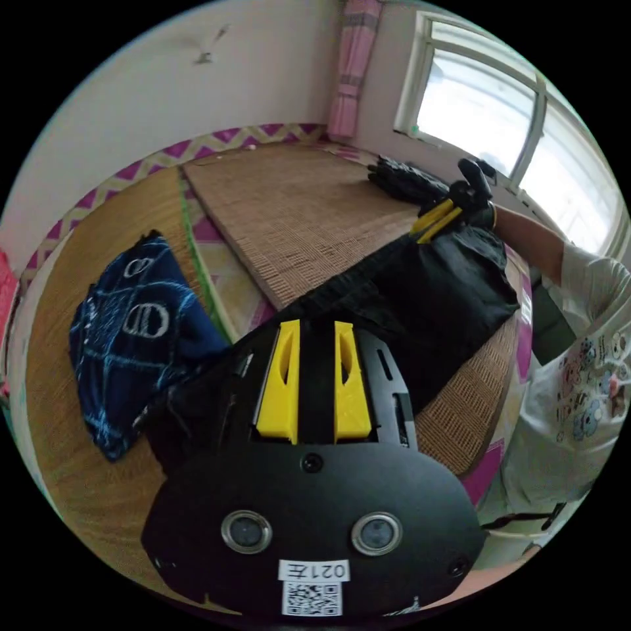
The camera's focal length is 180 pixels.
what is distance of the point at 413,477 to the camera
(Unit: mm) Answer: 40
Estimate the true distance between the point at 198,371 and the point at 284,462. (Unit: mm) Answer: 197
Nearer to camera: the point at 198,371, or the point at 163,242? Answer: point at 198,371
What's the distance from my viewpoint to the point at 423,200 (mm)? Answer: 571
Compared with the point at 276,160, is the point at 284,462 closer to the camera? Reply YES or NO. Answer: YES.
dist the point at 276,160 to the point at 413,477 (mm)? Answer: 1237
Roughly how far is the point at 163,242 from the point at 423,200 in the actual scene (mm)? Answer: 843
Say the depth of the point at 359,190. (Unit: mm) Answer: 595
